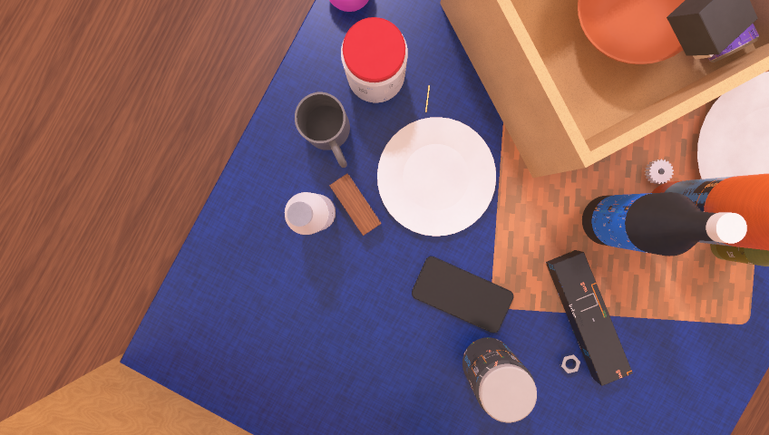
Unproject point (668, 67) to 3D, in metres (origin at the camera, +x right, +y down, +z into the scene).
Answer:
(0.429, -0.227, 0.827)

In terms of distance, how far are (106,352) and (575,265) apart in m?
1.451

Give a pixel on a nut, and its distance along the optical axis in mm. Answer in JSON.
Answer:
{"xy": [573, 366], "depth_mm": 832}

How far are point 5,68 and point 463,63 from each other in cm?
150.9

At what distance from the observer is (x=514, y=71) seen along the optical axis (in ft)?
2.203

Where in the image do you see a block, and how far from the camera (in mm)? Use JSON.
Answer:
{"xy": [355, 204], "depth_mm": 799}

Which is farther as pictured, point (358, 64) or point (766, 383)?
point (766, 383)

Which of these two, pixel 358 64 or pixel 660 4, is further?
pixel 660 4

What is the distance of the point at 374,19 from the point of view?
69.3cm

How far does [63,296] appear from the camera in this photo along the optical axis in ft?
5.426

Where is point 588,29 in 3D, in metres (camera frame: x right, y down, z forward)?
(0.295, -0.272, 0.790)

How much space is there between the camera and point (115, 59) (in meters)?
1.639

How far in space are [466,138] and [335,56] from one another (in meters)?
0.235

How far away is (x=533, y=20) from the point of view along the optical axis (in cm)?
82.6

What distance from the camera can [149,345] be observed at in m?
0.841

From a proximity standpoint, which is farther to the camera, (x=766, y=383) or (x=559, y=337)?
(x=766, y=383)

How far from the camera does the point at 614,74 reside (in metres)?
0.827

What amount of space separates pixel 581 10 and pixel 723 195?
32.3 centimetres

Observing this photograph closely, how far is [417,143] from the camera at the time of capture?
82.6 cm
